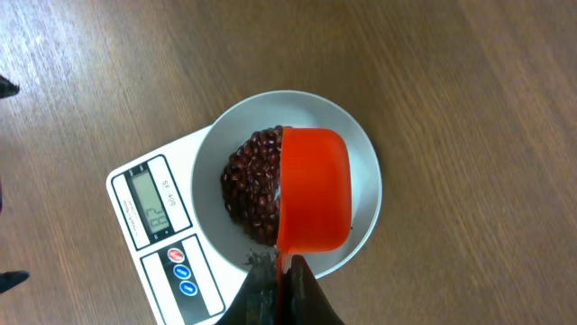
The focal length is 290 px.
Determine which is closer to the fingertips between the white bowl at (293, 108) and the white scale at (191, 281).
white bowl
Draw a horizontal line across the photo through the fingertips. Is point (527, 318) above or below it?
below
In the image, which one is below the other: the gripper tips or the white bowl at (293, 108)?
the gripper tips
